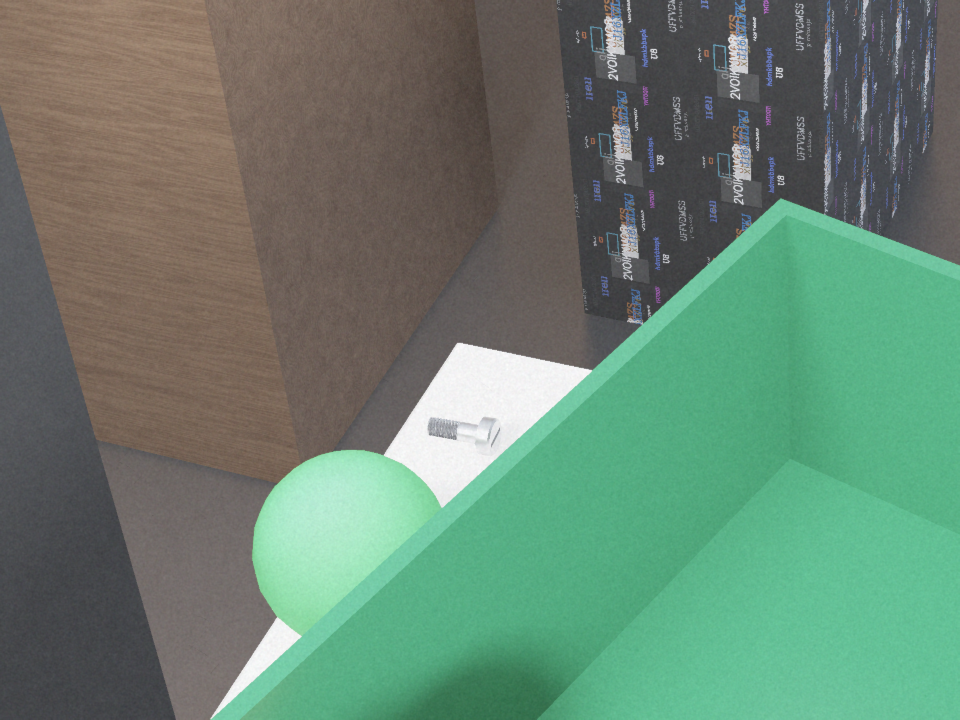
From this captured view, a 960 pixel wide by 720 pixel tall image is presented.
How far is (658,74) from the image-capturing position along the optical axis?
2149 millimetres

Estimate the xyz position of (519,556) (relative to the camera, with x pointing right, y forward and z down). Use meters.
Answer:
(0.013, 0.726, 0.063)

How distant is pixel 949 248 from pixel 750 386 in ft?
5.456

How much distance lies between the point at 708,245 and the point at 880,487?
1.435 meters

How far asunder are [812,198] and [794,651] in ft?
4.660

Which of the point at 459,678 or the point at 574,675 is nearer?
the point at 459,678

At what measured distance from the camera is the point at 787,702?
771 millimetres

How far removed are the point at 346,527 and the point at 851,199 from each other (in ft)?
5.167

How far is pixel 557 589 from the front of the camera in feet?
2.474

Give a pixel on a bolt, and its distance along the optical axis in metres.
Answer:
(469, 432), 0.881 metres

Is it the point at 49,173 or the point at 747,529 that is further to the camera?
the point at 49,173

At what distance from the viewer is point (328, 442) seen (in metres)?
2.254

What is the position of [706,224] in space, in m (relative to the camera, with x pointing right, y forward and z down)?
(0.226, 2.244, -0.135)

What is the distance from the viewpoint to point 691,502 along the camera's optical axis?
80.9 cm

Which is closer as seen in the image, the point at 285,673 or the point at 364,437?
the point at 285,673

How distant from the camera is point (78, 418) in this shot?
108.9cm

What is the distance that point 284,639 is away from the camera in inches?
32.32

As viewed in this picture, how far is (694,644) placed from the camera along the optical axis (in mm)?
795
